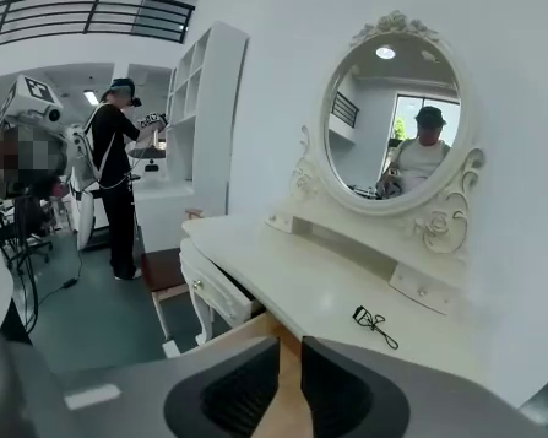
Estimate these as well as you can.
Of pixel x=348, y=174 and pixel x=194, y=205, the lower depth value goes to pixel x=348, y=174.
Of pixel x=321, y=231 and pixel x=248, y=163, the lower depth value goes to pixel x=321, y=231.
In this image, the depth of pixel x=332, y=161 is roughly 74.0 cm.
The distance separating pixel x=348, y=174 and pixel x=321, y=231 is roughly 25.6 cm.
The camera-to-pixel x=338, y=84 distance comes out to 69.1 cm.
